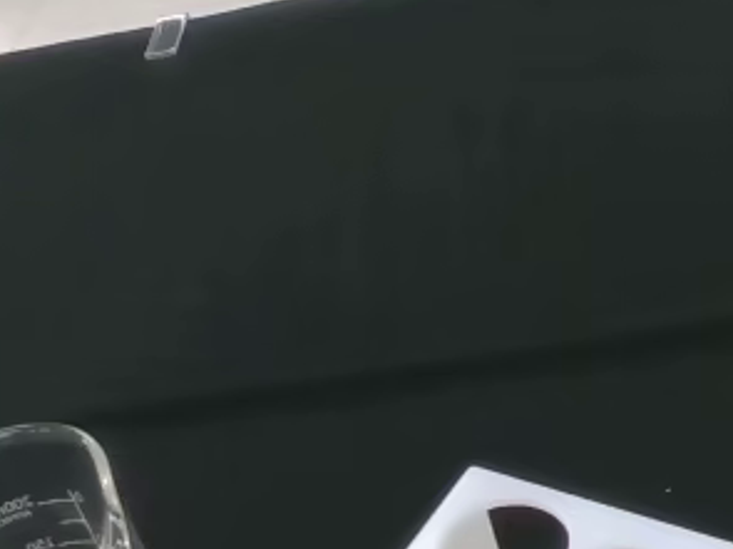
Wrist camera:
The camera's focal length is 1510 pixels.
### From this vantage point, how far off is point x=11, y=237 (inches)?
About 28.1 in.

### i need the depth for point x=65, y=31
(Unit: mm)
About 2760 mm.

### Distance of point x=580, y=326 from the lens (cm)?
About 55.7 cm.

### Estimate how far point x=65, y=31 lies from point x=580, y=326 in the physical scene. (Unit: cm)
About 233.5 cm.

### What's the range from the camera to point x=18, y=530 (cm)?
About 44.9 cm.

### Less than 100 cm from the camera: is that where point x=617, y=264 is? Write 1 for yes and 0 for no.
1

